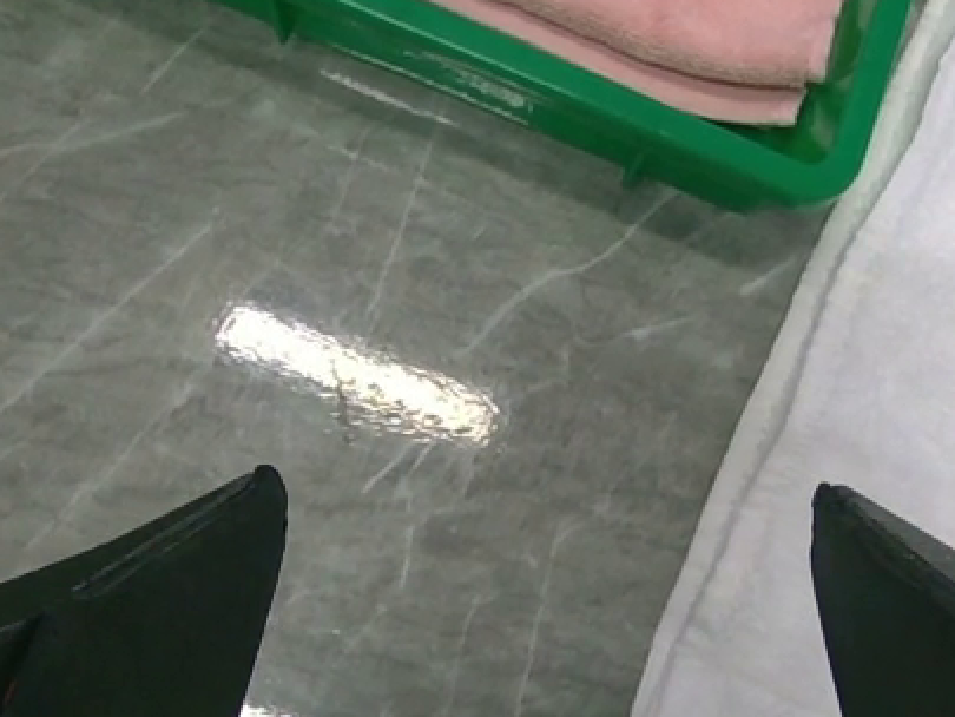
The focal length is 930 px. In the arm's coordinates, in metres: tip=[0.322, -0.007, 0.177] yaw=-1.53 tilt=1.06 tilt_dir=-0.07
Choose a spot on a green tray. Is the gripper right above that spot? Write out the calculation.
Green tray: pixel (541, 81)
Spot straight below the gripper: (470, 525)
Gap right in the picture: about 0.011 m
Gap up in the picture: about 0.127 m
Picture right, in the arm's axes = (cos(yaw), sin(yaw)) = (cos(-1.53), sin(-1.53)) = (0.041, -0.999)
Picture up, in the arm's axes = (-sin(yaw), cos(yaw)) = (0.999, 0.041)
Move = gap right * picture right + gap up * picture up = 0.011 * (0.041, -0.999) + 0.127 * (0.999, 0.041) = (0.127, -0.006) m
Target = tip + move = (0.322, -0.007) + (0.127, -0.006) = (0.449, -0.013) m
Length of the move = sqrt(0.127^2 + (-0.006)^2) = 0.127 m
Lined up (within 0.02 m)? 0.127 >= 0.02, so no
